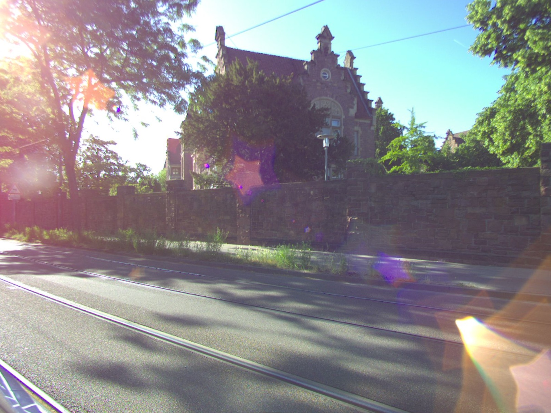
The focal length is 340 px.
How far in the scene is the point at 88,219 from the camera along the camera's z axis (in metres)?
21.9

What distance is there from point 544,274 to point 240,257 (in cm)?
710

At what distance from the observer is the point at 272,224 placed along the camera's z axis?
12.6 m

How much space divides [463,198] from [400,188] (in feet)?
5.31

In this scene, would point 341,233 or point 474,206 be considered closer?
point 474,206

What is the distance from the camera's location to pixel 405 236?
9658mm

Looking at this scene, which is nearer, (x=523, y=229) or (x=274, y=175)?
(x=523, y=229)

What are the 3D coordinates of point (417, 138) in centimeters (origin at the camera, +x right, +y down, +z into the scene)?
(1872, -873, 4528)

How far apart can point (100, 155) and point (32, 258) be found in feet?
125

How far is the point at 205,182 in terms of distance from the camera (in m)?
22.5

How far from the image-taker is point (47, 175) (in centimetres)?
5811

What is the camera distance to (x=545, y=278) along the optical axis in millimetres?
6761

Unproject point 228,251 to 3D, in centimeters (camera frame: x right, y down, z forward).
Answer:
(-162, 149, 1178)

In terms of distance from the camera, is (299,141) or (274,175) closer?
(299,141)

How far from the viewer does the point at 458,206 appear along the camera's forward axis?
29.0 ft

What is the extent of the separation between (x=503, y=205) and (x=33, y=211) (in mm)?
32083

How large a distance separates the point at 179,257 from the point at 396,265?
6304mm

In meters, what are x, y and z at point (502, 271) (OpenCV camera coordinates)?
(5.06, 1.40, 7.70)

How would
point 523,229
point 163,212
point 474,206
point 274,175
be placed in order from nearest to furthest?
point 523,229, point 474,206, point 163,212, point 274,175

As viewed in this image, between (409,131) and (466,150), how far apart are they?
114 feet

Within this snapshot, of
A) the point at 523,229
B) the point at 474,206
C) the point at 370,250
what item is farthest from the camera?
the point at 370,250

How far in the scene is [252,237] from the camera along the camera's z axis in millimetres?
13233

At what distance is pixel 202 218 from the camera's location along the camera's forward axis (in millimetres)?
15078
